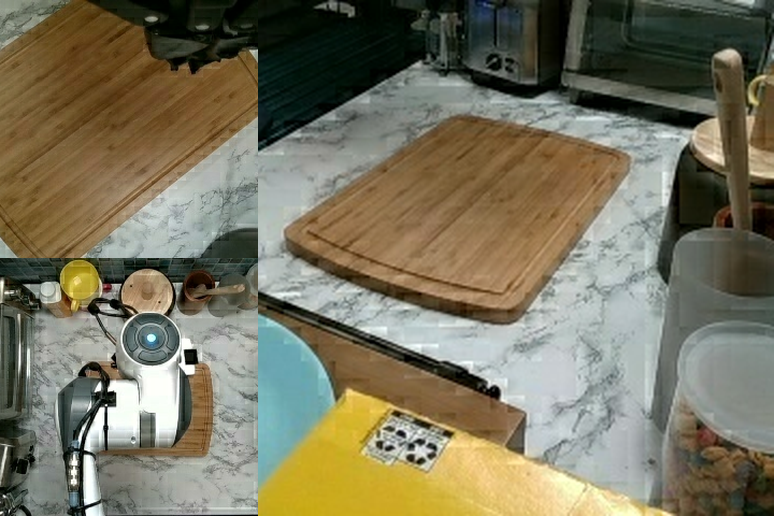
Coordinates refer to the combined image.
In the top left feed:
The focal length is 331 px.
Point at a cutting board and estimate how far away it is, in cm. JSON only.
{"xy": [98, 133], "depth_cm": 45.1}
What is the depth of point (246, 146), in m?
0.46
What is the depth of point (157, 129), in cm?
45.0
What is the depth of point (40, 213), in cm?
43.6
